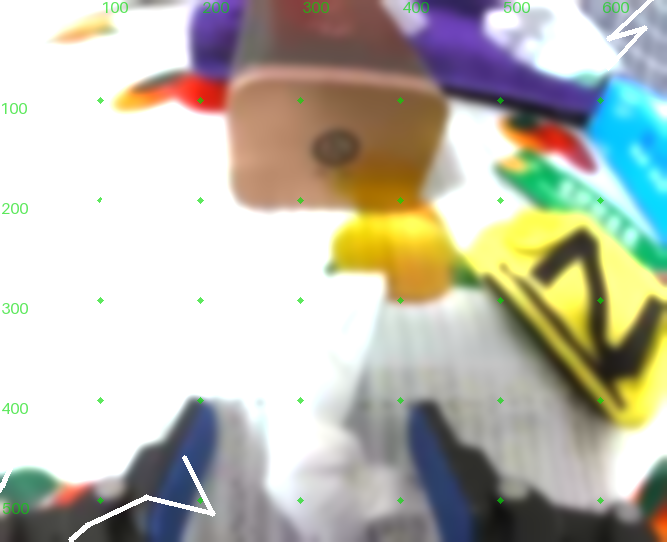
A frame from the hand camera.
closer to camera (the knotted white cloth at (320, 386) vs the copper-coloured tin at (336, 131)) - the knotted white cloth
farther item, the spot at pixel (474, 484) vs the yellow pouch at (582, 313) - the yellow pouch at (582, 313)
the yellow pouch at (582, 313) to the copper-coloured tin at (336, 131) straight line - 4.6 inches
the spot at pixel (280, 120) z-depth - 5.5 inches
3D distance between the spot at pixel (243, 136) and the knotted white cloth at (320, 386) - 3.6 inches
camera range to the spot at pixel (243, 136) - 5.6 inches
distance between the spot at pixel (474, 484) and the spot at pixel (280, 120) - 5.0 inches
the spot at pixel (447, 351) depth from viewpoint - 5.7 inches
